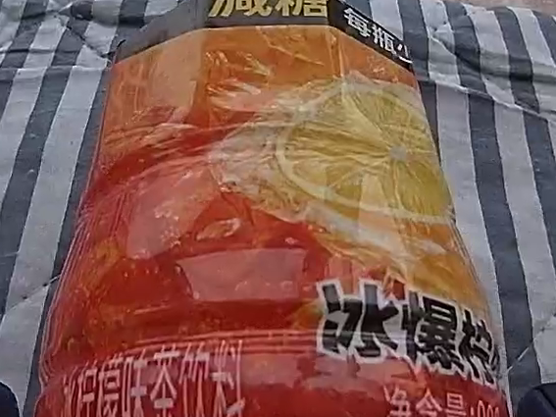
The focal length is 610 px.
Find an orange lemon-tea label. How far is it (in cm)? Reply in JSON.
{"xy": [271, 296], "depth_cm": 8.1}
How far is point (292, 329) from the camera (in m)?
0.08
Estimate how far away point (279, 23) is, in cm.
11.5
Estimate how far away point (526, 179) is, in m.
0.19
